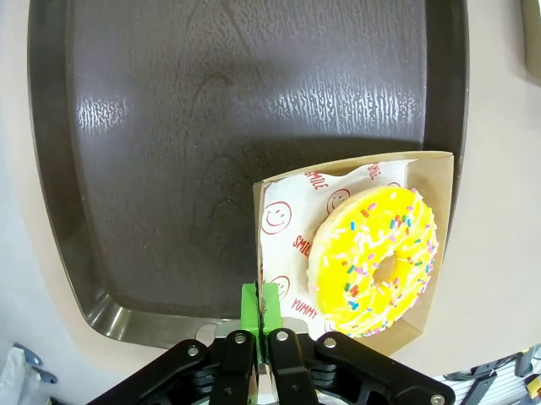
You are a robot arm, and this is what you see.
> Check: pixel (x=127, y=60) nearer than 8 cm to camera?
nope
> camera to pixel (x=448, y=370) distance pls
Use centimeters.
28.2 cm
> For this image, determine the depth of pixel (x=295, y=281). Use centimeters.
15.9 cm
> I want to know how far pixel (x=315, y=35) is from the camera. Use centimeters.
16.4 cm
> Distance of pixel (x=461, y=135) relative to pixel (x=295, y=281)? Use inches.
5.3 in
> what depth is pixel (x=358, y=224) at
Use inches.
5.8 in
